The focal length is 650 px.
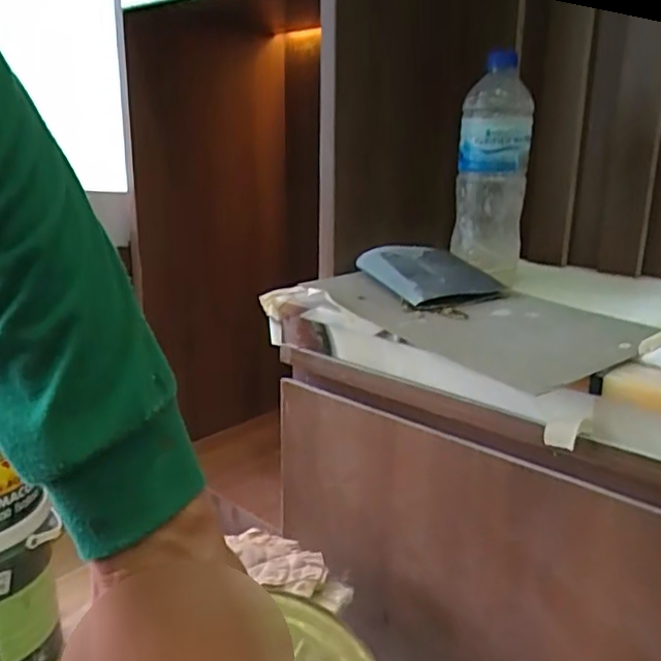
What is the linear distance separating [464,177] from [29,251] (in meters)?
0.595

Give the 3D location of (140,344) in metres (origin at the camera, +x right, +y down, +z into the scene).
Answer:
(-0.080, 0.006, 0.272)

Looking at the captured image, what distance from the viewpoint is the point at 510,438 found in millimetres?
547

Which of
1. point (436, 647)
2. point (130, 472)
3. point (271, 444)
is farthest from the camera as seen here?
point (271, 444)

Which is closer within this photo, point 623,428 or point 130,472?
point 130,472

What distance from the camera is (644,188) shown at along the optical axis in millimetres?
893

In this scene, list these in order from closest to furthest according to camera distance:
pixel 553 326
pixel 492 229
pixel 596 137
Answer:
1. pixel 553 326
2. pixel 492 229
3. pixel 596 137

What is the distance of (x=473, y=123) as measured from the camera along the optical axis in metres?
0.756

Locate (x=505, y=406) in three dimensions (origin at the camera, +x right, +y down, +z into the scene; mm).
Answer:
(147, 64, 545)

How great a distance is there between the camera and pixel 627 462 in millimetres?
490

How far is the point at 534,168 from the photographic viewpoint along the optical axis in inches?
39.74

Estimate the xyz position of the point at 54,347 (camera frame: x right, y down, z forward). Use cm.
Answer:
(-10.9, 0.7, 25.6)

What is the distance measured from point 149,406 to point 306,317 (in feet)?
1.435

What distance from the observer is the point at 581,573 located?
1.751ft

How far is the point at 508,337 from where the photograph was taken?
1.874 feet

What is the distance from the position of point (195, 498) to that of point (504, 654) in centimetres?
46.1

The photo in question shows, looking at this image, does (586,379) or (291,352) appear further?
(291,352)

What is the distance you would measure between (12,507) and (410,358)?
1.483 feet

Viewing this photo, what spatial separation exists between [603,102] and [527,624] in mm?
715

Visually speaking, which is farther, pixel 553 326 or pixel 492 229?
pixel 492 229

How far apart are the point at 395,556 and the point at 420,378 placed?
201mm

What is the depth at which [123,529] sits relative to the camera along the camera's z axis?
262 mm

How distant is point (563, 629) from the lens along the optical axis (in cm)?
55.9
